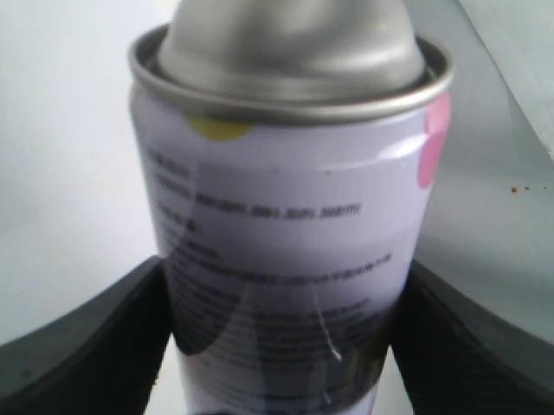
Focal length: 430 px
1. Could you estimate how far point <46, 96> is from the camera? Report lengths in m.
Approximately 0.165 m.
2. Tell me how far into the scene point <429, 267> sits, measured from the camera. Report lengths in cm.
Approximately 94.9 cm.
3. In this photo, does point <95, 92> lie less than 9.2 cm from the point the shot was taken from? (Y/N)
N.
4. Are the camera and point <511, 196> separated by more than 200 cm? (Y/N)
N.
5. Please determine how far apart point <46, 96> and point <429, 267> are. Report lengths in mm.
Approximately 917 mm.
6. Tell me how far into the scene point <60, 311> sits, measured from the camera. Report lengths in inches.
Approximately 6.6 in.
